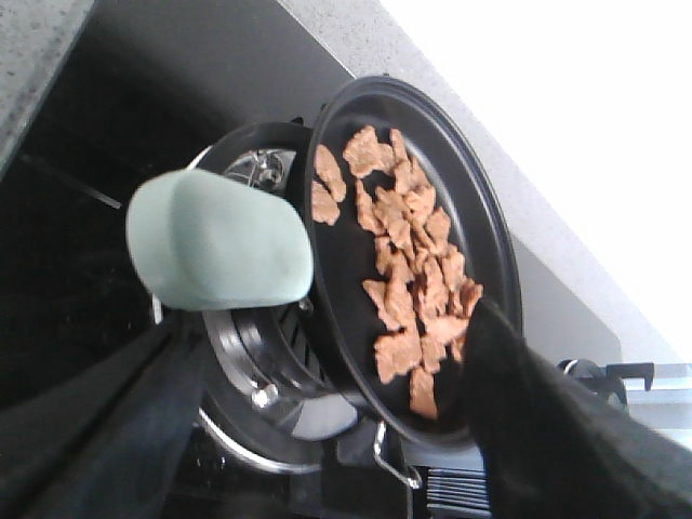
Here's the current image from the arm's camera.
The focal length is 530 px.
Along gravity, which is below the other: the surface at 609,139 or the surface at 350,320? The surface at 350,320.
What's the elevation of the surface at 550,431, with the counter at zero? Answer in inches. 6.7 inches.
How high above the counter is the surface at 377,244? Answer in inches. 2.5 inches.
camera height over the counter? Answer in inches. 8.0 inches.
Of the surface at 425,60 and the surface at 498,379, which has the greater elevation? The surface at 498,379.
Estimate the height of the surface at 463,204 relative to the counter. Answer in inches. 2.9 inches.
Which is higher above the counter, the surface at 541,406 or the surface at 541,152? The surface at 541,406.
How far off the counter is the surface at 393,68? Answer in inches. 0.0 inches.
